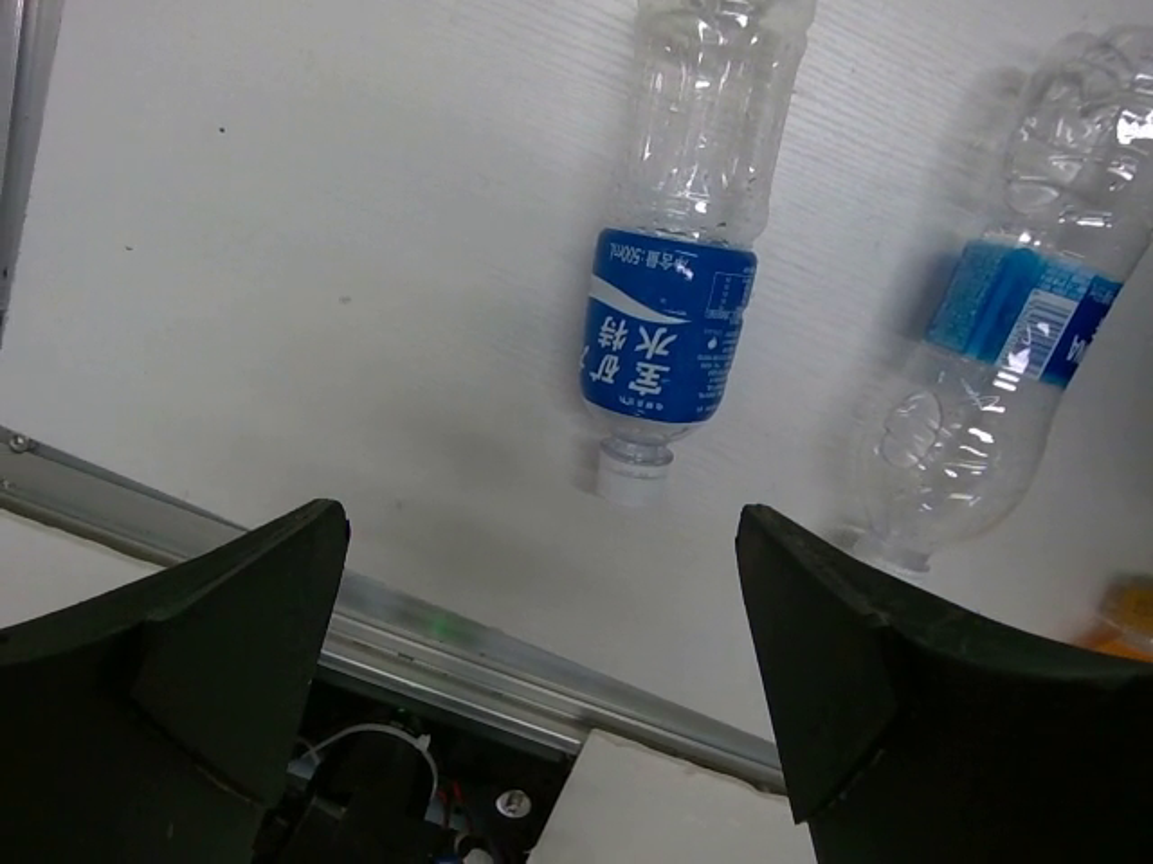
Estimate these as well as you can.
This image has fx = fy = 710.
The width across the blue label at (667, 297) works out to 5.9 cm.
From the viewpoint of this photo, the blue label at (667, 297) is 26.1 cm away.
